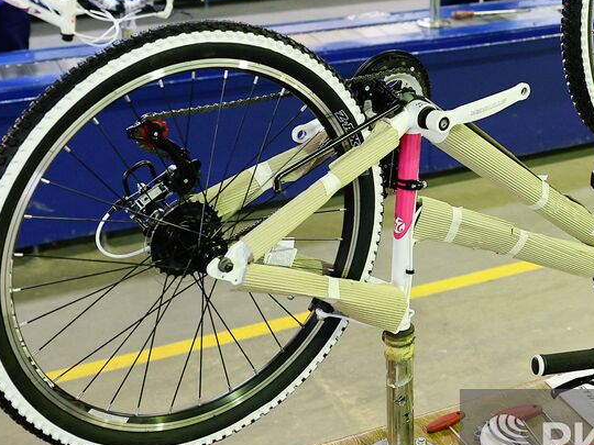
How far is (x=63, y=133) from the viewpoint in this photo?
1.57 metres

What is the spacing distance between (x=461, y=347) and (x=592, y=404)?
1429 mm

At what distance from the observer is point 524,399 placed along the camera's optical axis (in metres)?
2.23

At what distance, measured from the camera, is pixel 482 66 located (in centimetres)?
466

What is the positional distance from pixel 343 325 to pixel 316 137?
0.38 meters

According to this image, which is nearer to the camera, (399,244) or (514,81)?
(399,244)

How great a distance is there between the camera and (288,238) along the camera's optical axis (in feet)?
6.03

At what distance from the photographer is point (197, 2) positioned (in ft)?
8.56

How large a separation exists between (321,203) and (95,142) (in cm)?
261

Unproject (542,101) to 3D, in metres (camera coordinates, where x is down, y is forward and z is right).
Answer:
(-0.57, 4.90, 1.16)

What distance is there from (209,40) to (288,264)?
41 cm

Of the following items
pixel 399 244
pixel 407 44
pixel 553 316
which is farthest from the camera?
pixel 407 44

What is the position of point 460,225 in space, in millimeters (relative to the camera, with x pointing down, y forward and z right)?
(7, 1967, 303)

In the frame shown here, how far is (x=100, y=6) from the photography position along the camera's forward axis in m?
4.16

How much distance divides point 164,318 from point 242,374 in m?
0.51

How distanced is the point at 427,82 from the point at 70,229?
2.74 metres

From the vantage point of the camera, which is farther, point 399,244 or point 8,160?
point 399,244

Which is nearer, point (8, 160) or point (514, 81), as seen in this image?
point (8, 160)

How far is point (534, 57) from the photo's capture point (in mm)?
4747

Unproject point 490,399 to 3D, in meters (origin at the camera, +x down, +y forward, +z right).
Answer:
(0.37, 2.26, 0.41)

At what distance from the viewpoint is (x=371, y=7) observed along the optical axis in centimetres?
727

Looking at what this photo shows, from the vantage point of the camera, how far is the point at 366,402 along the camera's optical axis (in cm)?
335

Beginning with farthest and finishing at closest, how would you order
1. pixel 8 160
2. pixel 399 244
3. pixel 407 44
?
pixel 407 44, pixel 399 244, pixel 8 160
